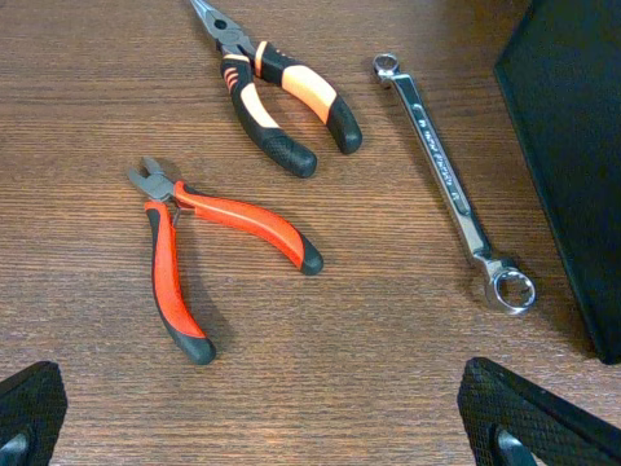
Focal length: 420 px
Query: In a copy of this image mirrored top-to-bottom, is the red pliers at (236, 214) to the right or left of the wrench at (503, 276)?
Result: Left
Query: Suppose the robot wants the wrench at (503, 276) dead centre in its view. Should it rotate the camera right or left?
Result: Right
